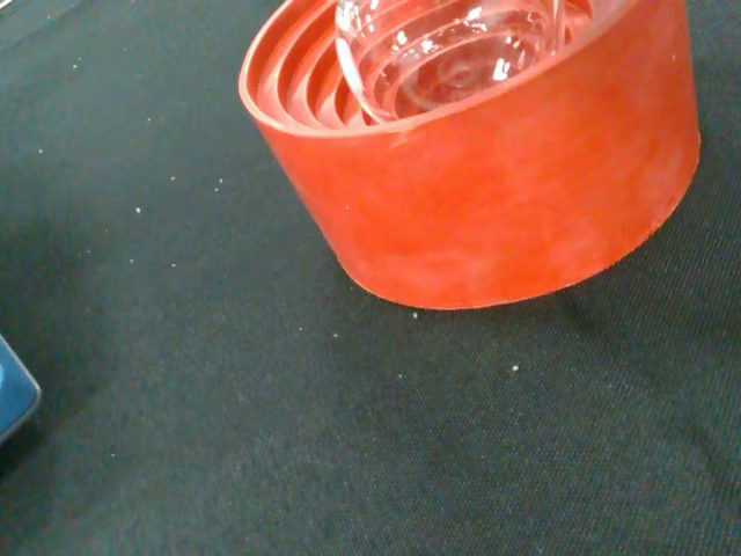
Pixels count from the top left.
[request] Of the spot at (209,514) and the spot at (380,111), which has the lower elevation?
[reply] The spot at (209,514) is lower.
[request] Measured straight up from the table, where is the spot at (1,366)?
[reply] It's 2.5 centimeters up.
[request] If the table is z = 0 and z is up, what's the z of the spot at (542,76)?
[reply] Its height is 5.0 centimeters.
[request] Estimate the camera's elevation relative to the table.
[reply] The camera is at 11.8 centimeters.
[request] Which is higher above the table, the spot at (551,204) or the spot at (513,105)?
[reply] The spot at (513,105) is higher.
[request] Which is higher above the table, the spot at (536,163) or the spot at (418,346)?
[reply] It's the spot at (536,163).
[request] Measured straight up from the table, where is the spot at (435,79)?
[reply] Its height is 3.6 centimeters.
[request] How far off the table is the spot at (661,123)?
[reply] It's 2.4 centimeters up.
